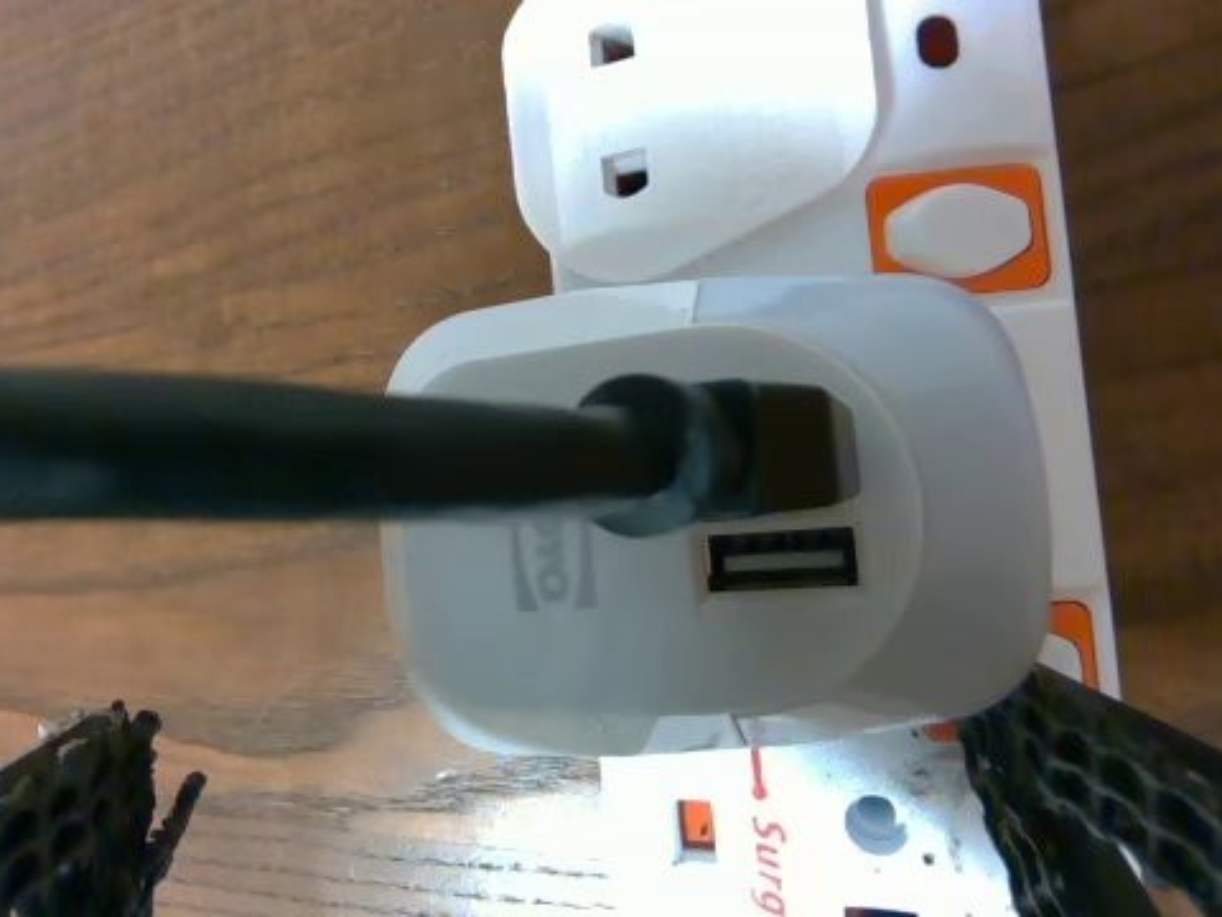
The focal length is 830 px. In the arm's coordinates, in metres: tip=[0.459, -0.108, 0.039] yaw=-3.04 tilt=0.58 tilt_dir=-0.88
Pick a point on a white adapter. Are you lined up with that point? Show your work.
White adapter: at (596, 645)
Spot straight below the gripper: (527, 758)
Gap right in the picture ≈ 0.012 m
Gap up in the picture ≈ 0.015 m
Picture right, in the arm's axes = (cos(yaw), sin(yaw)) = (cos(-3.04), sin(-3.04)) = (-0.995, -0.101)
Picture up, in the arm's axes = (-sin(yaw), cos(yaw)) = (0.101, -0.995)
Move = gap right · picture right + gap up · picture up = 0.012 · (-0.995, -0.101) + 0.015 · (0.101, -0.995) = (-0.010, -0.016) m
New position = tip + move = (0.459, -0.108) + (-0.010, -0.016) = (0.449, -0.124) m
Length of the move = √((-0.010)² + (-0.016)²) = 0.019 m
Lined up (within 0.02 m)? 0.019 < 0.02, so yes
